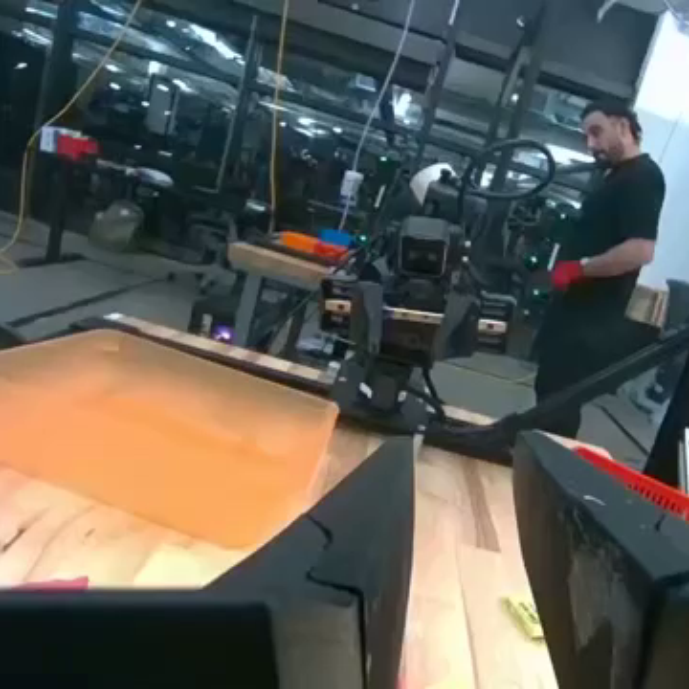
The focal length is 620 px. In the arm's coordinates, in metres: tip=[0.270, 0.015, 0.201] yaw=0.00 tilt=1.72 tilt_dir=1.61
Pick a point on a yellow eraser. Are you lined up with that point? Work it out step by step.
Yellow eraser: pixel (517, 605)
Where the gripper would land if it went straight down: below the image
Error right in the image ~ 0.131 m
Error up in the image ~ 0.315 m
Image right, in the arm's axes = (cos(yaw), sin(yaw)) = (cos(0.00), sin(0.00)) = (1.000, 0.000)
Image up, in the arm's axes = (-sin(yaw), cos(yaw)) = (0.000, 1.000)
Move = error right * image right + error up * image up = 0.131 * (1.000, 0.000) + 0.315 * (0.000, 1.000) = (0.131, 0.315) m
Goal = tip + move = (0.270, 0.015) + (0.131, 0.315) = (0.401, 0.330) m
Length of the move = sqrt(0.131**2 + 0.315**2) = 0.341 m
Lined up (within 0.02 m)? 0.341 >= 0.02, so no
